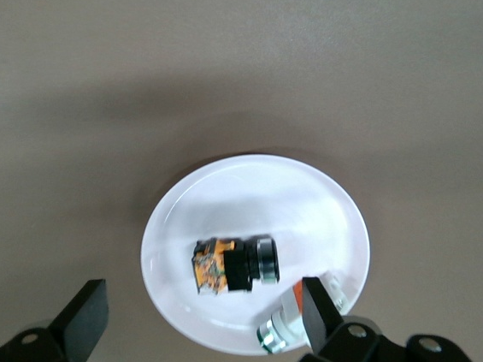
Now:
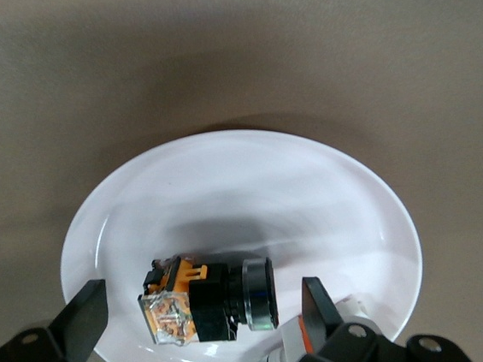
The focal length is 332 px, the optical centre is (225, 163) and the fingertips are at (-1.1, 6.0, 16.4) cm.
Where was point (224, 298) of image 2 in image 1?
[245, 261]
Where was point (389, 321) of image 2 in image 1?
[353, 286]
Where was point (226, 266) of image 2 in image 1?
[246, 243]
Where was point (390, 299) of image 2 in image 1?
[353, 271]
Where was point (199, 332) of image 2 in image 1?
[229, 283]
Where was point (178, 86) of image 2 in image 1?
[218, 130]
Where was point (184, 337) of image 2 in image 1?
[218, 288]
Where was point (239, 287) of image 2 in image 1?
[255, 256]
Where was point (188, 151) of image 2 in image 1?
[224, 168]
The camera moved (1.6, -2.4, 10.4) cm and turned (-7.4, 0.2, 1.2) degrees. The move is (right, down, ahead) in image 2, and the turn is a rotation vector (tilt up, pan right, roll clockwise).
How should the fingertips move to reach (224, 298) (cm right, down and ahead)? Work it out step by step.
Match in image 1: (245, 261)
Lens distortion: small
Corrected for the turn = (245, 261) rotated by (7.4, -0.2, -1.2) degrees = (245, 215)
Parallax in y = 215 - 298 = -83 px
Pixels from centre = 215 - 163 = 52 px
Depth = (focal length × move down - pixels from centre × move ahead) / parallax = (332 × (-2.4) - 52 × 10.4) / (-83) = (-796.8 - 540.8) / (-83) = -1337.6 / (-83) = 16.1 cm
Right of the camera = (x - centre x) × depth / focal length = (224 - 225) × 16.1 / 332 = 0.0 cm
Down from the camera = (y - centre y) × depth / focal length = (298 - 163) × 16.1 / 332 = 6.5 cm
From the fingertips = (right, down, depth) - fingertips = (0.0, 6.5, 16.1) - (-1.1, 6.0, 16.4) = (1.1, 0.5, -0.3) cm
Between the fingers? yes
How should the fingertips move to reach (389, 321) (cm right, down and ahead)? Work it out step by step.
Match in image 1: (353, 286)
Lens distortion: small
Corrected for the turn = (353, 286) rotated by (7.4, -0.2, -1.2) degrees = (349, 237)
Parallax in y = 237 - 321 = -84 px
Pixels from centre = 237 - 163 = 74 px
Depth = (focal length × move down - pixels from centre × move ahead) / parallax = (332 × (-2.4) - 74 × 10.4) / (-84) = (-796.8 - 769.6) / (-84) = -1566.4 / (-84) = 18.6 cm
Right of the camera = (x - centre x) × depth / focal length = (389 - 225) × 18.6 / 332 = 9.2 cm
Down from the camera = (y - centre y) × depth / focal length = (321 - 163) × 18.6 / 332 = 8.9 cm
From the fingertips = (right, down, depth) - fingertips = (9.2, 8.9, 18.6) - (-1.1, 6.0, 16.4) = (10.3, 2.9, 2.2) cm
Between the fingers? no
